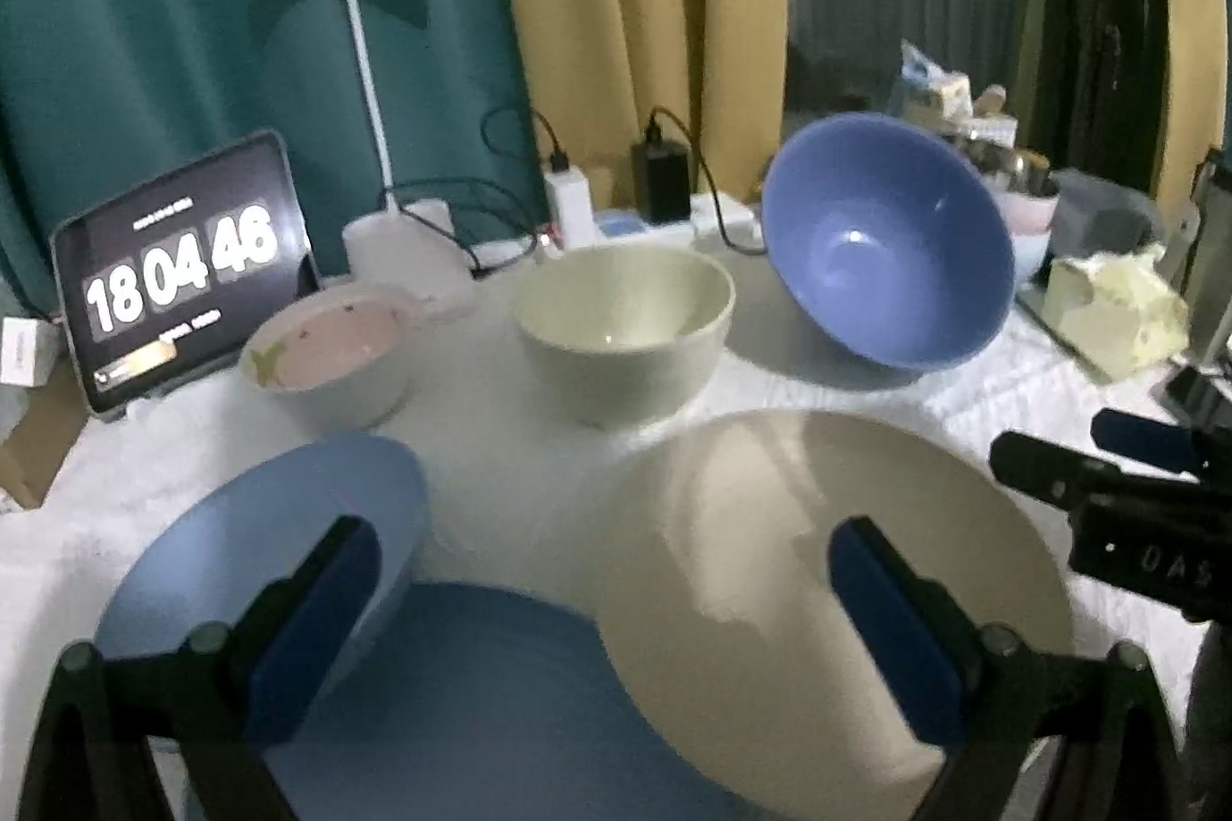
> To protect a centred gripper from the deep blue bowl at pixel [889, 242], on which side should a bumper pad go, right or left?
right
> If the robot shifts sideways to the camera's right, does it go toward or away from the deep blue bowl at pixel [889, 242]?
toward
